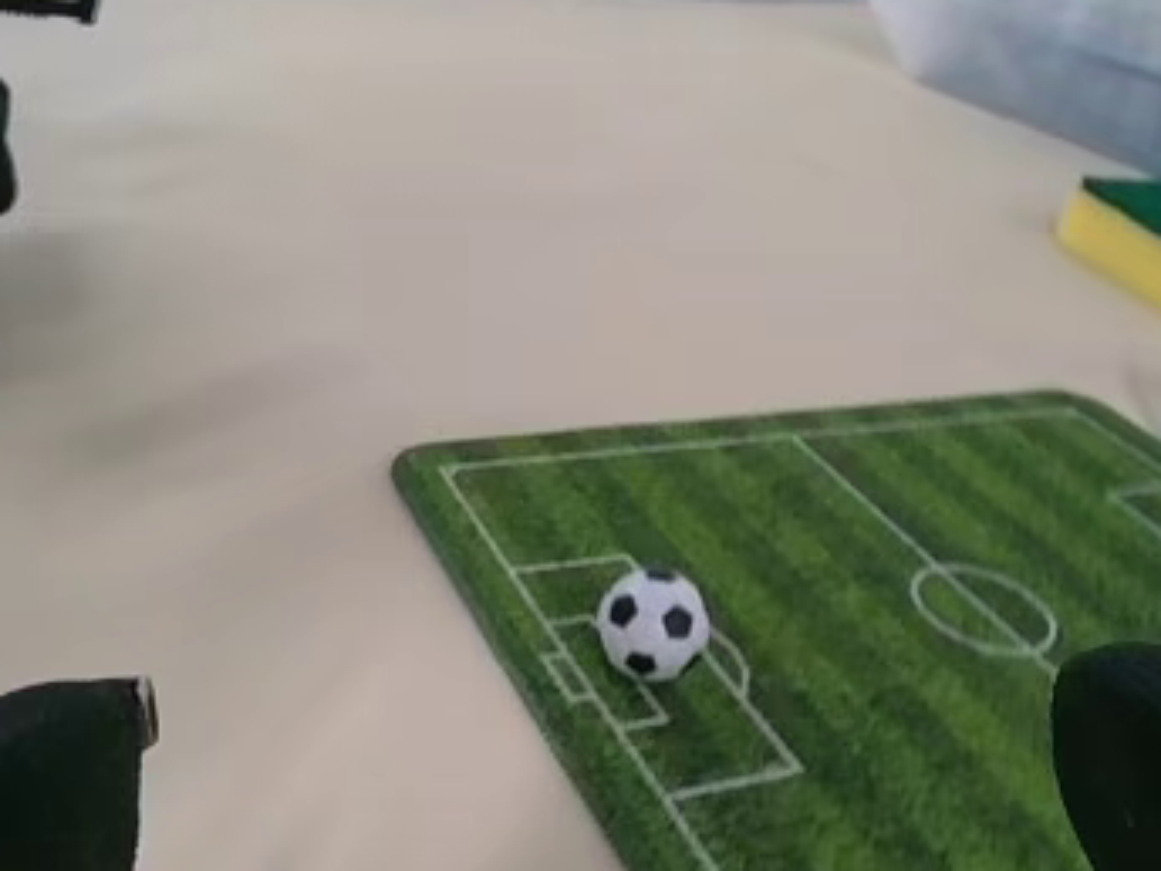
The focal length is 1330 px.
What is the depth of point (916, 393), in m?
0.41
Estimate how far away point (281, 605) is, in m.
0.28
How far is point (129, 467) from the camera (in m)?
0.32
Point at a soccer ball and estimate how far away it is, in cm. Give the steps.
Pixel: (656, 626)
Edge pixels: (612, 663), (691, 584)
Size in pixels = √((691 - 612)² + (663 - 584)²) = 112 px
True size ≈ 2.2 cm
Depth = focal length · true size / size in pixels = 1330 · 2.2 / 112 = 26.1 cm
